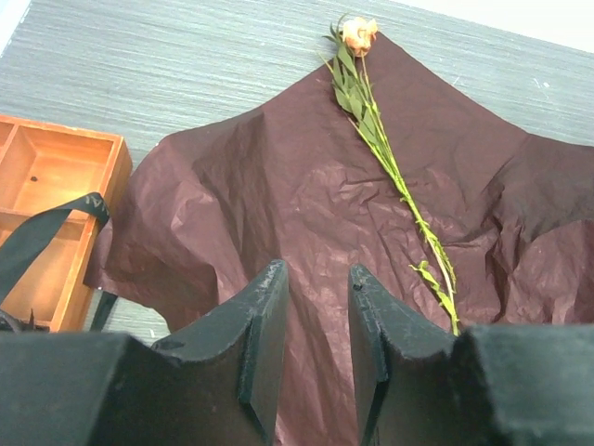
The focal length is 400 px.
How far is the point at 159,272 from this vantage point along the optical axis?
0.330m

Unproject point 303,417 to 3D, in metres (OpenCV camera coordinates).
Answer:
(0.006, 0.148, 0.304)

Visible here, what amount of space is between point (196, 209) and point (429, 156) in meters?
0.304

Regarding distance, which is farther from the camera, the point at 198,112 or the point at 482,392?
the point at 198,112

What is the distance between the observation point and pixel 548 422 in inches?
1.11

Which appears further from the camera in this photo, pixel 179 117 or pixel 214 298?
pixel 179 117

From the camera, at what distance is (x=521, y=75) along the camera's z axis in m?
0.594

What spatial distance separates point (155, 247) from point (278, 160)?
0.179 metres

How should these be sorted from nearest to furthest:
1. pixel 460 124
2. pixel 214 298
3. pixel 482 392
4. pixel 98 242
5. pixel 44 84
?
pixel 482 392, pixel 214 298, pixel 98 242, pixel 44 84, pixel 460 124

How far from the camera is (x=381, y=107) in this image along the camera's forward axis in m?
0.514

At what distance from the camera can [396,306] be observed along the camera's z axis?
0.098 m

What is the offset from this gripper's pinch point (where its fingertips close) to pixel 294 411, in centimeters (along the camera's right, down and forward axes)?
(-0.8, 12.2, 15.1)

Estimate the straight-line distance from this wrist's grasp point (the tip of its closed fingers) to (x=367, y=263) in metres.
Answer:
0.271

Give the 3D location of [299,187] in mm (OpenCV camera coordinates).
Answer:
(3, -39, 439)

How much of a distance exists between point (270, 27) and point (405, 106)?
0.210 metres

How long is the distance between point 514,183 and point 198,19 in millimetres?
444

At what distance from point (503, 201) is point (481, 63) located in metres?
0.266

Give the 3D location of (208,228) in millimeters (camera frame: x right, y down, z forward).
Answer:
(-69, 4, 320)

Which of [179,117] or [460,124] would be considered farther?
[460,124]

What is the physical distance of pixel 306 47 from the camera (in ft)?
1.762

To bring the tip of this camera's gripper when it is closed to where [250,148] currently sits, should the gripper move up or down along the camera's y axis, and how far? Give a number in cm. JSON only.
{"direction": "up", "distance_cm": 9.7}

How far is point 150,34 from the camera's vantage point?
50.0 centimetres

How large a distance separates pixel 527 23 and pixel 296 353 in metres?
0.655

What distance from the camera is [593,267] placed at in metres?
0.338

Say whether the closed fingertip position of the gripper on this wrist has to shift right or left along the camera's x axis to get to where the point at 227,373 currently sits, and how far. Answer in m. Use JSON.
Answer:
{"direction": "left", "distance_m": 0.018}

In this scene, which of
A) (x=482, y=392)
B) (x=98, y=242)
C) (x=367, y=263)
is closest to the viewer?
(x=482, y=392)

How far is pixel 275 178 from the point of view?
43.5cm
